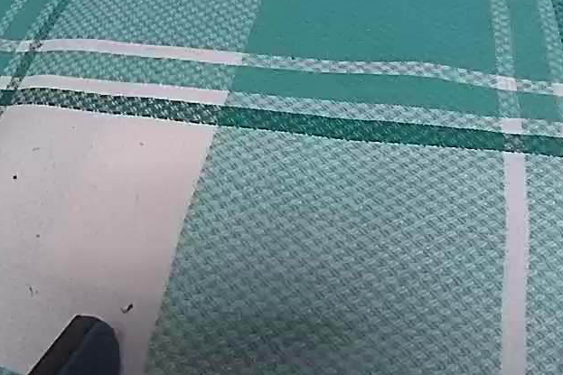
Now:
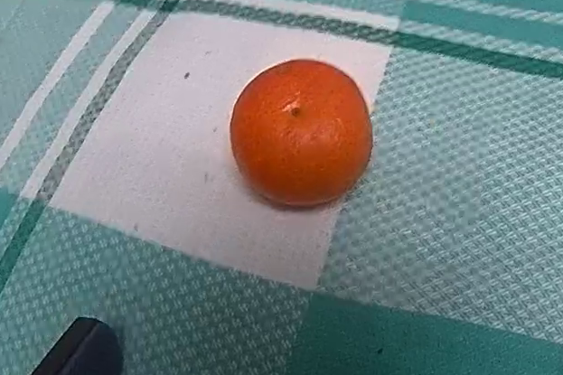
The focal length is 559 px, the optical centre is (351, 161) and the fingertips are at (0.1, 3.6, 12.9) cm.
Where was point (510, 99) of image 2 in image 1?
[344, 175]
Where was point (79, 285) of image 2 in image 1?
out of view
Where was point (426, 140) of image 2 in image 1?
[246, 234]
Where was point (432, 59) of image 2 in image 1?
[259, 136]
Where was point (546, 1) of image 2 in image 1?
[397, 48]
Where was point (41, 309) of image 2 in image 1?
out of view
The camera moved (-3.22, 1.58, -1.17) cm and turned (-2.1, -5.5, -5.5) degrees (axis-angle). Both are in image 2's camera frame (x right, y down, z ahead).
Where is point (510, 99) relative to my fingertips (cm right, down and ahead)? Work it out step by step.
Match in image 1: (344, 175)
Lens distortion: small
Corrected for the turn = (344, 175) rotated by (2.1, 5.5, 5.5) degrees = (397, 156)
Parallax in x = 397 - 510 = -113 px
Pixels from centre = 397 - 351 = 46 px
Depth = (focal length × move right - pixels from centre × move ahead) / parallax = (559 × (-3.22) - 46 × (-1.17)) / (-113) = (-1799.98 - (-53.82)) / (-113) = -1746.16 / (-113) = 15.5 cm
Right of the camera = (x - centre x) × depth / focal length = (510 - 351) × 15.5 / 559 = 4.4 cm
Down from the camera = (y - centre y) × depth / focal length = (99 - 161) × 15.5 / 559 = -1.7 cm
From the fingertips = (right, down, depth) - fingertips = (4.4, -1.7, 15.5) - (0.1, 3.6, 12.9) = (4.3, -5.3, 2.6) cm
Between the fingers? no
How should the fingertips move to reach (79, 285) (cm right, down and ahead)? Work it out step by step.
Match in image 1: out of view, so can't triangulate
Depth ≈ 11.8 cm
Right of the camera ≈ -6.4 cm
Down from the camera ≈ 2.9 cm
From the fingertips = (right, down, depth) - fingertips = (-6.4, 2.9, 11.8) - (0.1, 3.6, 12.9) = (-6.5, -0.7, -1.1) cm
Between the fingers? no
